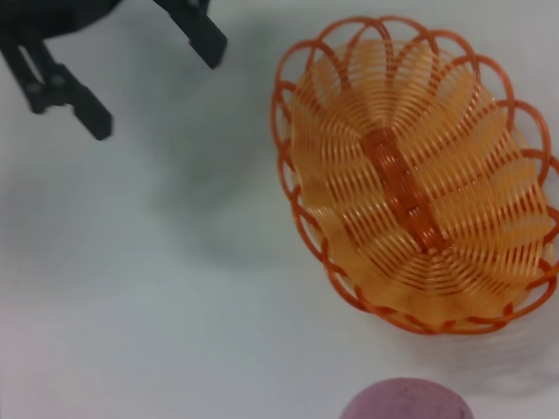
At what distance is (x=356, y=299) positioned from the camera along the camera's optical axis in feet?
0.823

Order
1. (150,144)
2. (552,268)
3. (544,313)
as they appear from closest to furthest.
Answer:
(552,268)
(544,313)
(150,144)

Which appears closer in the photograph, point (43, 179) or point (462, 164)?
point (462, 164)

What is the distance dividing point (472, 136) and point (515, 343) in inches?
4.15

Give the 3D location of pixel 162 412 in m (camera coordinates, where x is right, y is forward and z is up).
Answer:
(-0.059, 0.293, -0.102)

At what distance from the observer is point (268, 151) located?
337 mm

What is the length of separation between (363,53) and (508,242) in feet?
0.413

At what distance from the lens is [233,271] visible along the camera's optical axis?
31.4 centimetres

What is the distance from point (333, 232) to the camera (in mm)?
282

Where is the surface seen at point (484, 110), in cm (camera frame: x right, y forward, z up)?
(10.4, 29.6, 5.0)

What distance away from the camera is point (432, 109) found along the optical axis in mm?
315

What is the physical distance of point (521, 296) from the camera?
0.258 m

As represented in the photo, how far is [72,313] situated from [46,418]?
54 millimetres

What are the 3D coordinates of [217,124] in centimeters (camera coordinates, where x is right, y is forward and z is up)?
(-3.7, 34.8, 5.2)

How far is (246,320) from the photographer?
30.4 cm

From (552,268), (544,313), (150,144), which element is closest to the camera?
(552,268)

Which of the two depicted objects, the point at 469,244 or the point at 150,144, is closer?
the point at 469,244

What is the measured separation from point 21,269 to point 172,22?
0.594 feet

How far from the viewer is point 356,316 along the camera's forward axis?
0.976 ft

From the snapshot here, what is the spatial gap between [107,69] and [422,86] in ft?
0.650

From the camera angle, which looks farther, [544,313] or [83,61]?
[83,61]

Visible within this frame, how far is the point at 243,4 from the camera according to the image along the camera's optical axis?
1.240 ft

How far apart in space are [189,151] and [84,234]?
0.077m
